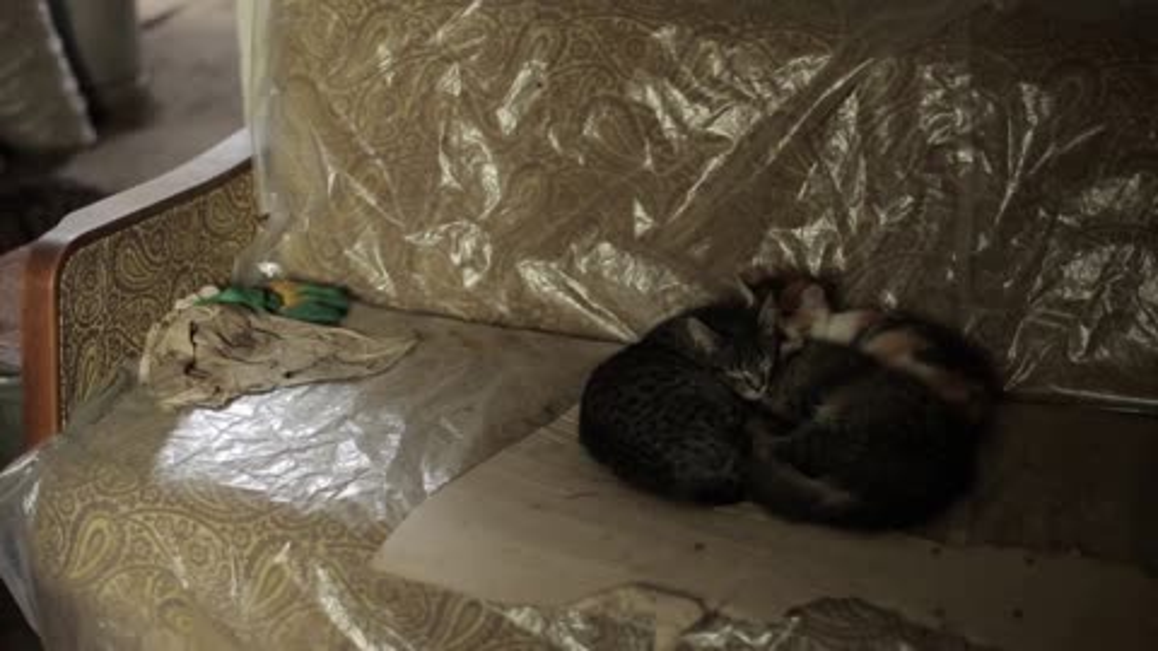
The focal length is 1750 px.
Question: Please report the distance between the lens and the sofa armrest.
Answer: 6.5 ft

